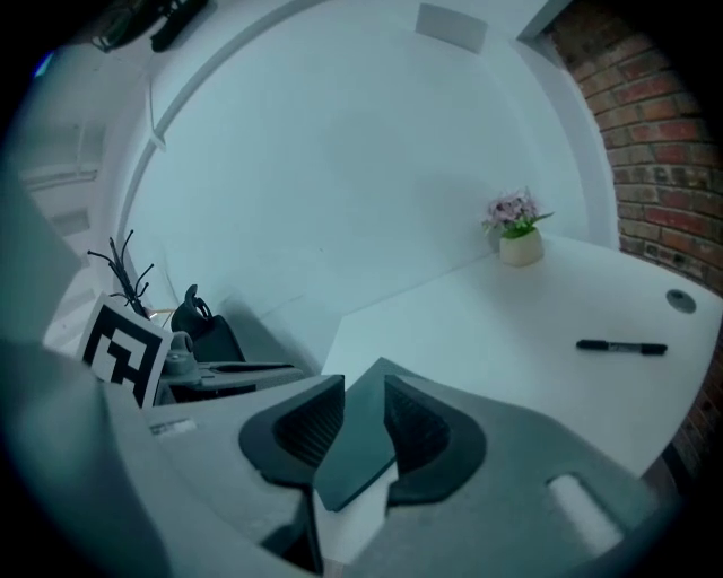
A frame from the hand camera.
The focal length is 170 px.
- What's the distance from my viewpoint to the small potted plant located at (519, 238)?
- Close to 13.3 in.
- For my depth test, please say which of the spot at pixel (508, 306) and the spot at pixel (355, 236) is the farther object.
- Farther: the spot at pixel (355, 236)
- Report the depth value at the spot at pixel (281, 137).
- About 17.6 in.
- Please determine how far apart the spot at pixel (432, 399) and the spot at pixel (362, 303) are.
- Around 21.9 in.
